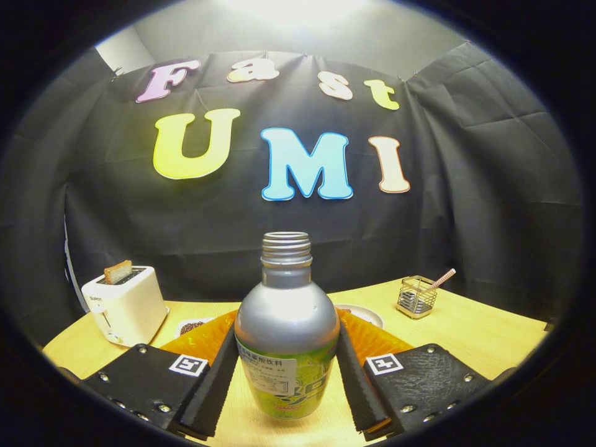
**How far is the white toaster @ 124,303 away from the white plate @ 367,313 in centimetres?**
approximately 52.1 cm

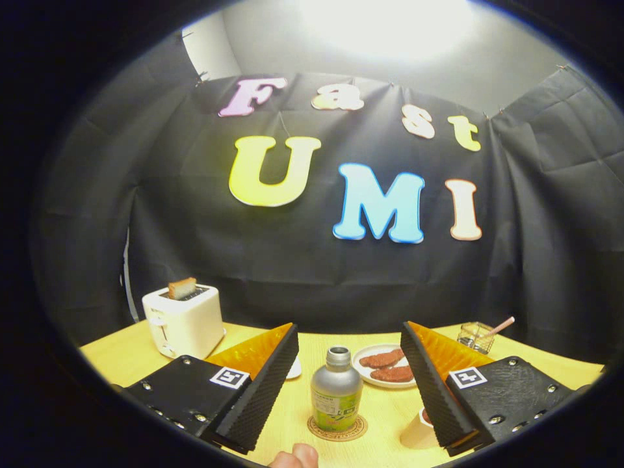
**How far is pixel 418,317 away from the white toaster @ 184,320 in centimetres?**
approximately 69.9 cm

